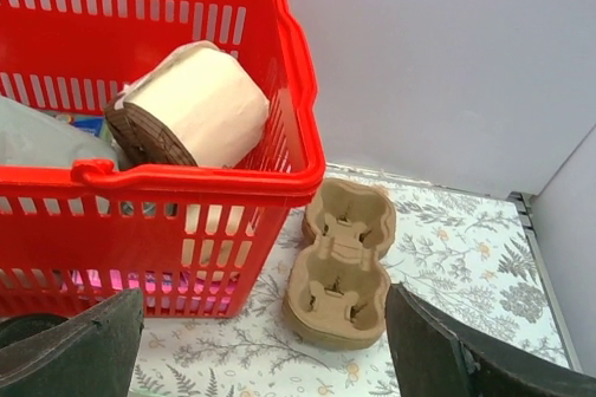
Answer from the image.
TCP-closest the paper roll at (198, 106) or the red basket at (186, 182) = The red basket
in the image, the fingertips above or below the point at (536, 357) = Above
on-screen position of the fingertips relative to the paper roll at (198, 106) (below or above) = Below
